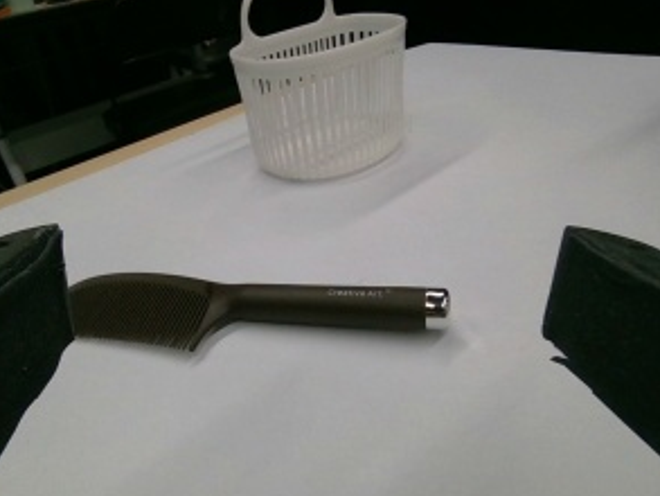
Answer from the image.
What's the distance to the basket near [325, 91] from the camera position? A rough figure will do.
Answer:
33 centimetres
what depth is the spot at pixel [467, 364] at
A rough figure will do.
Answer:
22 centimetres
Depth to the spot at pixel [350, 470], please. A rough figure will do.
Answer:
18 centimetres
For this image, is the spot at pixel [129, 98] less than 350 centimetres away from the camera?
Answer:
yes
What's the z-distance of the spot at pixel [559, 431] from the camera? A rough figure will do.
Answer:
19 centimetres
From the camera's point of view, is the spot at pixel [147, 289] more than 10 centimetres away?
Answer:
yes
